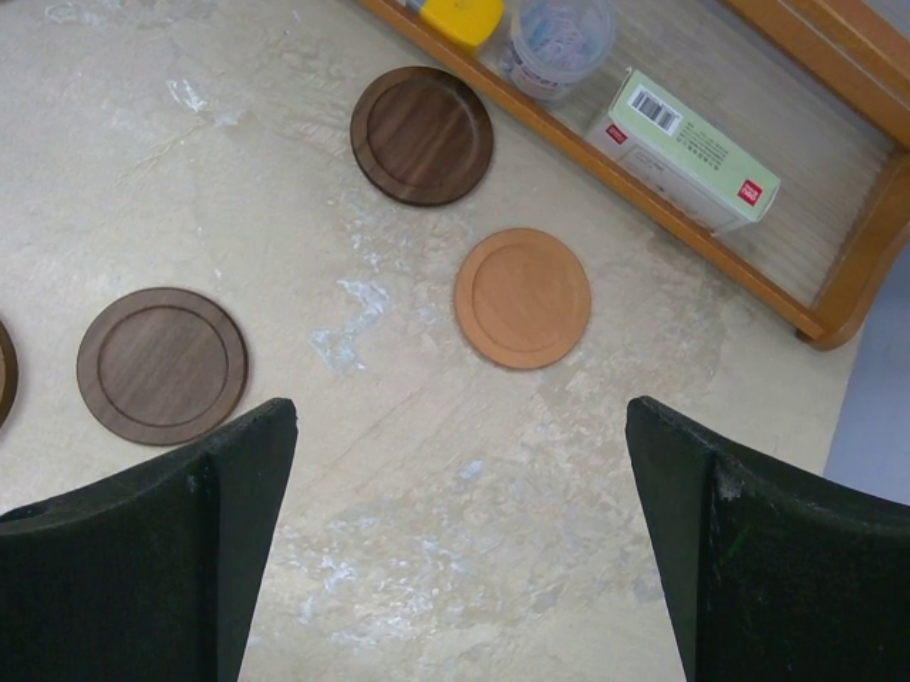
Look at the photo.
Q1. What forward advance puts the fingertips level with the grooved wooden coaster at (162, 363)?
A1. 110 millimeters

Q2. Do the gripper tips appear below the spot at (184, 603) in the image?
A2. no

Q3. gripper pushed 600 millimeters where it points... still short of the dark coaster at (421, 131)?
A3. no

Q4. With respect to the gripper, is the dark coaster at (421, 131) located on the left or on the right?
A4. left

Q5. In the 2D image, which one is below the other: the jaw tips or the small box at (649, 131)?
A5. the jaw tips

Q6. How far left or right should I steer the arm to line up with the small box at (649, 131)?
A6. right 109 millimeters

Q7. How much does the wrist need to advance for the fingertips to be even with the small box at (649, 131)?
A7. 220 millimeters

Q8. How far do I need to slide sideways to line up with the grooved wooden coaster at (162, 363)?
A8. left 170 millimeters

